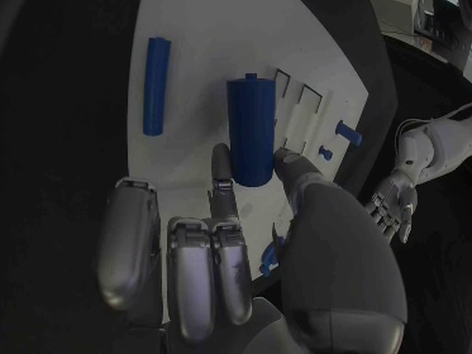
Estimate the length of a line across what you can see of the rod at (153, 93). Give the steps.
True size ≈ 5.0 cm
Opposite edges: (150, 136), (159, 39)
Size in the image = √((159 − 150)² + (136 − 39)²) = 97 px
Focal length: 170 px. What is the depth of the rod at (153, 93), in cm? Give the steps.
Depth = focal length × true size ÷ size in the image = 170 × 5.0 ÷ 97 = 8.8 cm
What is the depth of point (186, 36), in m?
0.091
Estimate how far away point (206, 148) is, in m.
0.146
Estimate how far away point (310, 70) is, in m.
0.169
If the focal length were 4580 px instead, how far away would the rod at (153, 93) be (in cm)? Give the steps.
Depth = focal length × true size ÷ size in the image = 4580 × 5.0 ÷ 97 = 236.1 cm
